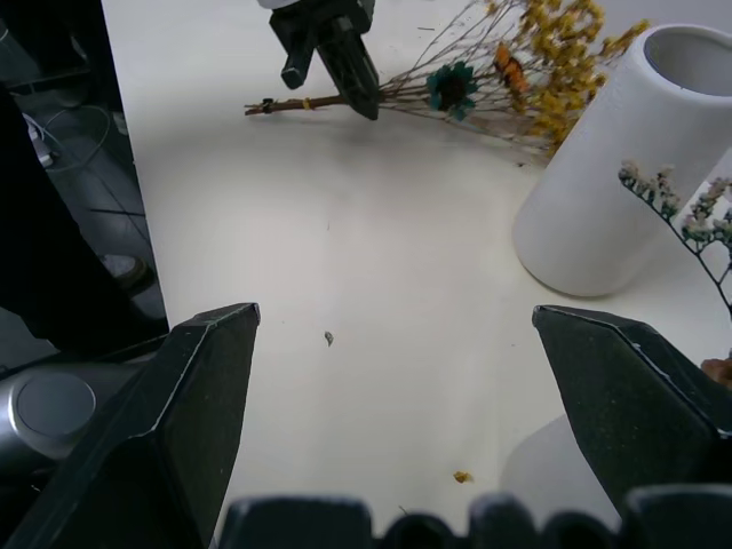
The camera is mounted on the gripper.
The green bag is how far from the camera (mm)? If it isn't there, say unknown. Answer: unknown
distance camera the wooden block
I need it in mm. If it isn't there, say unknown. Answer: unknown
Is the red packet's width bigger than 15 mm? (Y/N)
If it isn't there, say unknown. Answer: unknown
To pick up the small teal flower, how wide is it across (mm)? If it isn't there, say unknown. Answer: 36 mm
